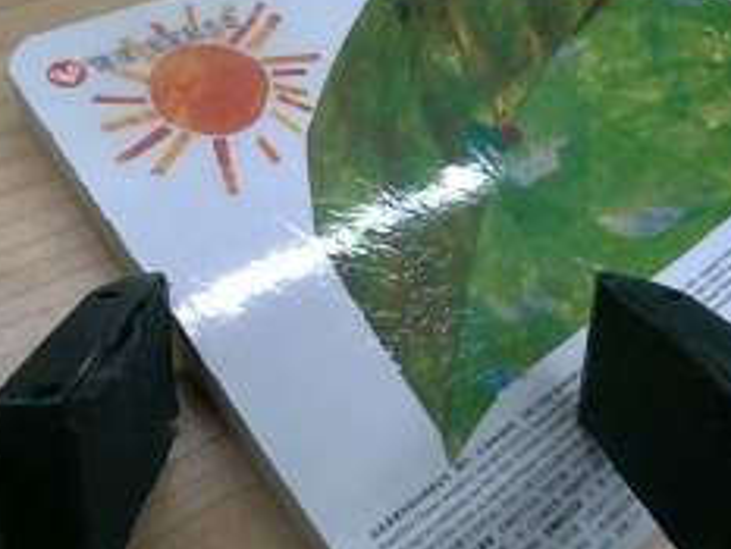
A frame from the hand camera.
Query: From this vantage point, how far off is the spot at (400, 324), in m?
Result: I'd say 0.100 m.
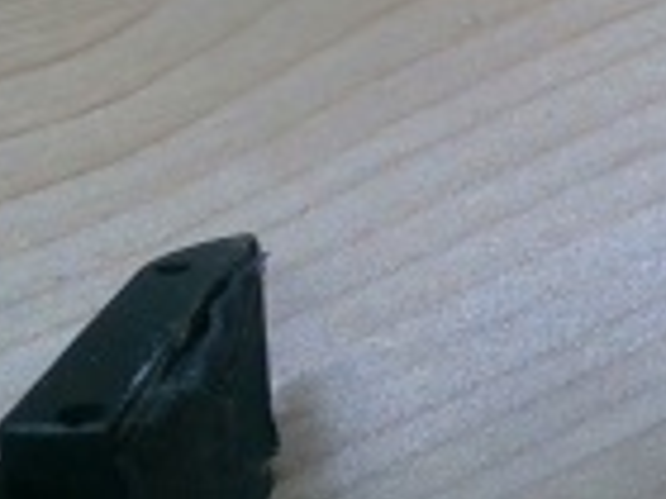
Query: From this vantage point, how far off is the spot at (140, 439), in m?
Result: I'd say 0.069 m.
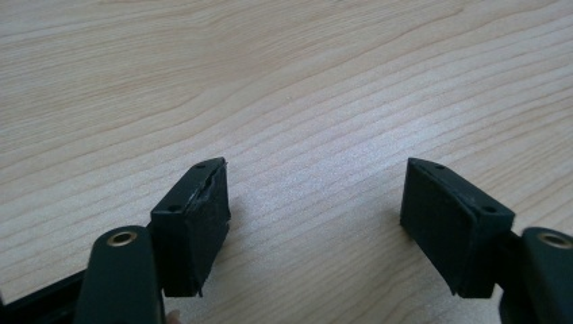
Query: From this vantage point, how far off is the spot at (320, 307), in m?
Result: I'd say 0.092 m.
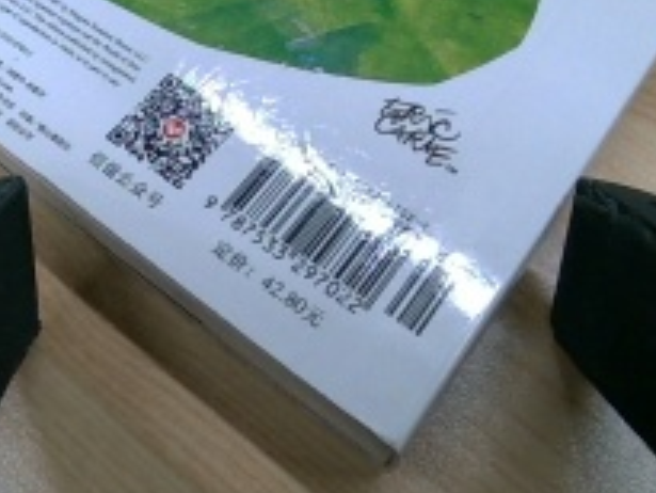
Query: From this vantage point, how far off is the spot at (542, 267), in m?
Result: I'd say 0.112 m.
